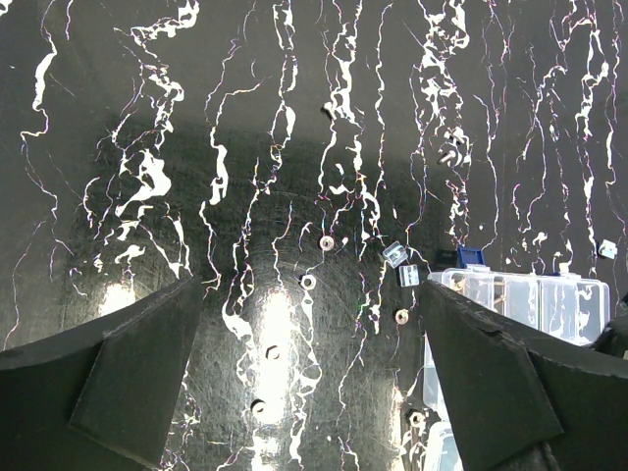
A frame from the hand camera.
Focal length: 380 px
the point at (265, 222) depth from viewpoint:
33.6 centimetres
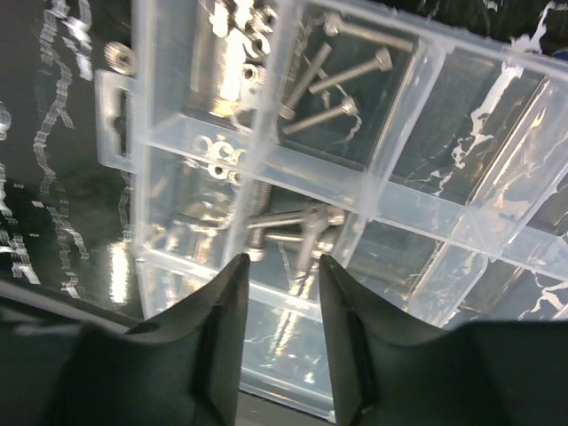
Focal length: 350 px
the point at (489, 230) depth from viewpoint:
16.6 centimetres
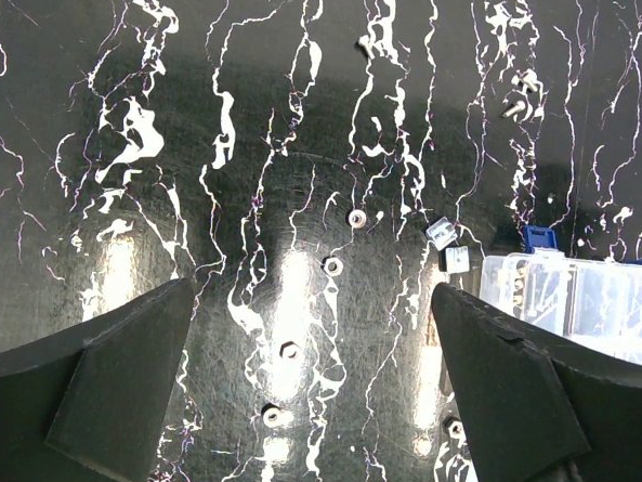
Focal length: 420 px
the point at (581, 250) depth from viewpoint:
36.5 centimetres
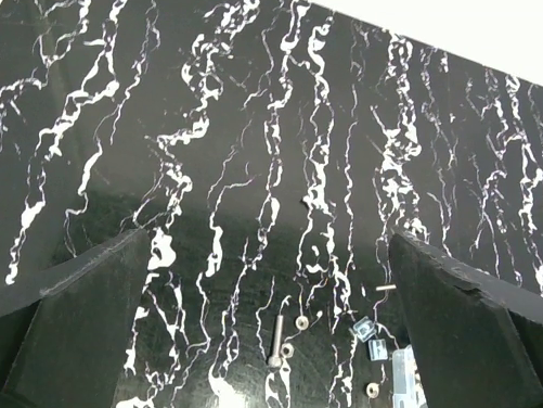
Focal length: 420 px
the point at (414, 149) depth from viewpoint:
56.6 centimetres
